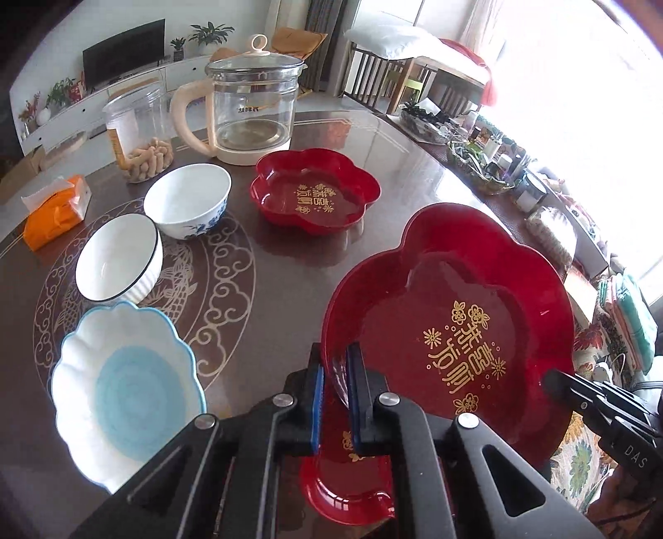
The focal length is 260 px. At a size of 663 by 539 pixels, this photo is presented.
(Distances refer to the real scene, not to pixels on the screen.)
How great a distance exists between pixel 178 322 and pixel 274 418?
0.22 metres

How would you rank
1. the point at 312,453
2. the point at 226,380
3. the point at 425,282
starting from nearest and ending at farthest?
the point at 312,453 < the point at 425,282 < the point at 226,380

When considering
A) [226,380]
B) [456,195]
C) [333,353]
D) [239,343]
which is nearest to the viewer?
[333,353]

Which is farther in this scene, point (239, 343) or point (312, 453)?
point (239, 343)

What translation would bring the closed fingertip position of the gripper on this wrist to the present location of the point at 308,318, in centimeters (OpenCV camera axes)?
(-2.7, 0.0, 13.4)

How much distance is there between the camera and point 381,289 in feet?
0.49

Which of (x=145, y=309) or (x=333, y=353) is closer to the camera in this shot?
(x=333, y=353)

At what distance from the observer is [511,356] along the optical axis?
144 millimetres

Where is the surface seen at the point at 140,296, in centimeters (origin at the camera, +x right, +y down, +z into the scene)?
(-18.9, 1.0, 19.5)

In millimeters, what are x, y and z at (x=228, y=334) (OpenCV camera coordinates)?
(-107, 49, 236)

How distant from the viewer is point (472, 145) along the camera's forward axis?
69.2 centimetres

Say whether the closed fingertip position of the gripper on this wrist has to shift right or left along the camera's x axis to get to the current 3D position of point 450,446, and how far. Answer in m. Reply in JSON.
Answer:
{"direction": "right", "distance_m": 0.034}

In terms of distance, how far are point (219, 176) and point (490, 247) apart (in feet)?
1.01

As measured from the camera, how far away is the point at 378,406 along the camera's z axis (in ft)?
0.24

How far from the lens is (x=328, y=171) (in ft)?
1.24

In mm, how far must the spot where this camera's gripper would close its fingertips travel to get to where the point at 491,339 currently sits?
109

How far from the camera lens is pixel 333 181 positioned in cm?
37.7

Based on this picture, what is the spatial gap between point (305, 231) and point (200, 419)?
0.28 m

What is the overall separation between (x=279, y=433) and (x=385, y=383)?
42 mm

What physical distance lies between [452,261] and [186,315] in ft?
0.83

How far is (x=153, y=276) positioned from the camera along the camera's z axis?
0.21 metres

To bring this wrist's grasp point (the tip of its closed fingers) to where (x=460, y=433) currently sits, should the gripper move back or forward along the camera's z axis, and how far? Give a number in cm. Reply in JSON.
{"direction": "back", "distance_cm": 7.4}

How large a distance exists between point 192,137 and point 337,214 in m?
0.27

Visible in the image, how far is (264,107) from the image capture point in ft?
1.01

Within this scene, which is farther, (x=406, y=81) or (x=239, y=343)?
(x=406, y=81)

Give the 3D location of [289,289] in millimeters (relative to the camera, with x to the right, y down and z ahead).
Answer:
(-50, 4, 278)

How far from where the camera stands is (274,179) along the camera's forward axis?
35.0cm
